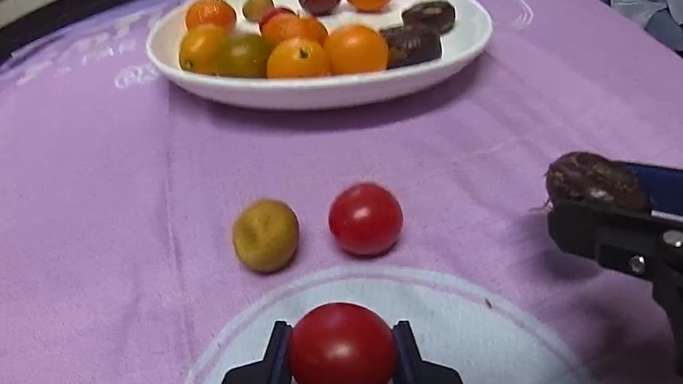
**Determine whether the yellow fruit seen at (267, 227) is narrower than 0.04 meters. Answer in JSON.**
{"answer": true}

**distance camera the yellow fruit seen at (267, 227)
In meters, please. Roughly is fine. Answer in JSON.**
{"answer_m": 0.15}

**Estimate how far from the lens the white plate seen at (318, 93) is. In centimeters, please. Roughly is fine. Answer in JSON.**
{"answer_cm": 19}

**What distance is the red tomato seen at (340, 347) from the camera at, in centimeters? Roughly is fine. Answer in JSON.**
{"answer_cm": 10}

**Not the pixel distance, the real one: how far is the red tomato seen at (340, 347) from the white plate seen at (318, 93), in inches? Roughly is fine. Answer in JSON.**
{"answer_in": 5}

